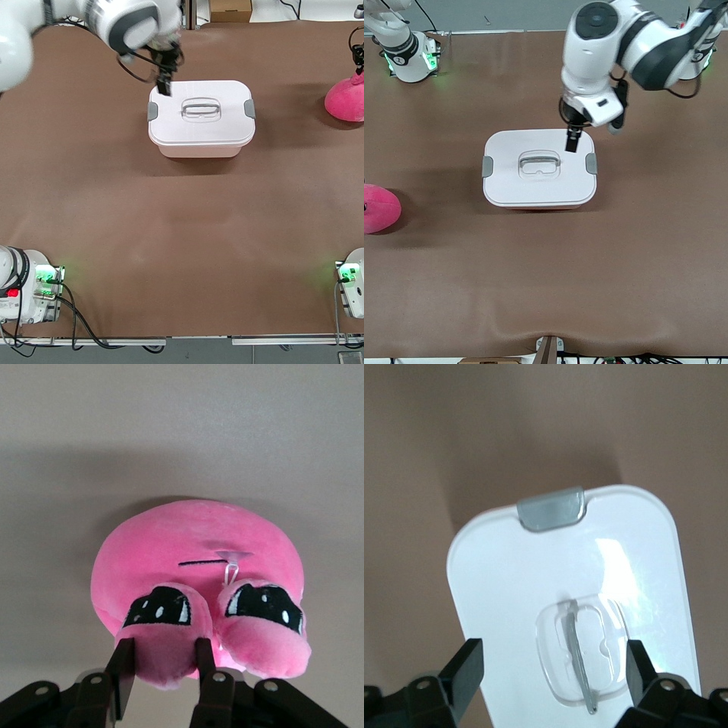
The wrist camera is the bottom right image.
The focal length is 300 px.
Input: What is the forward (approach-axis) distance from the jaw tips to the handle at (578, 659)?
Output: 5.8 in
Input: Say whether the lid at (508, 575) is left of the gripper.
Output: yep
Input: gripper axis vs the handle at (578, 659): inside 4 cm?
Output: nope
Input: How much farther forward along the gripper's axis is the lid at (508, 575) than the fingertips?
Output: 5.3 in
